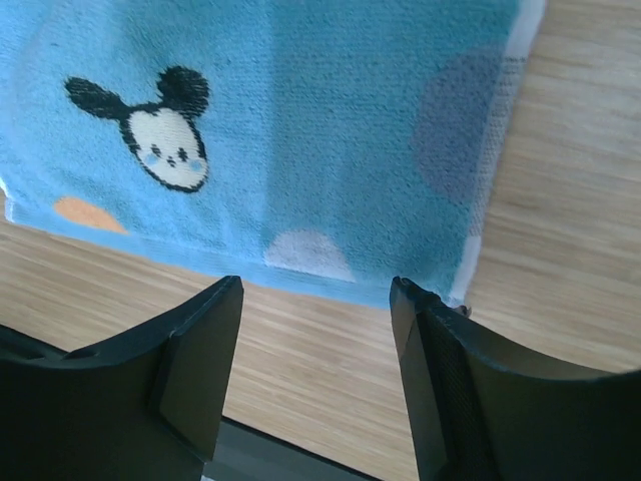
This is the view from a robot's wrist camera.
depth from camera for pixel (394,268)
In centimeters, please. 16.0 cm
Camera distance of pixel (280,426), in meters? 0.268 m
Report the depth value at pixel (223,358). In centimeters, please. 12.6 cm
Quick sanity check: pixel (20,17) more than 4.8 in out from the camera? yes
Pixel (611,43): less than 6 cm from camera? no
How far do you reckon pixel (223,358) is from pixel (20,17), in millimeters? 157 mm
